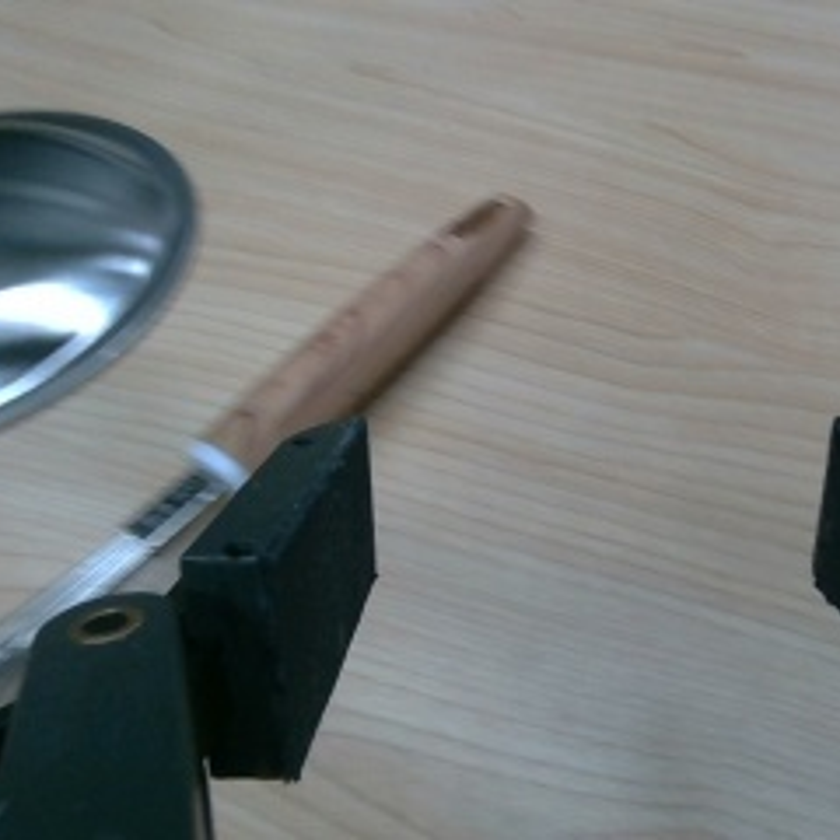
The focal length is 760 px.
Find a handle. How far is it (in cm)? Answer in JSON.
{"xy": [365, 341], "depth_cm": 18.9}
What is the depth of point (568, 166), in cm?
25.5
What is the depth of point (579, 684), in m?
0.158
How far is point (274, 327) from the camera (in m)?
0.214
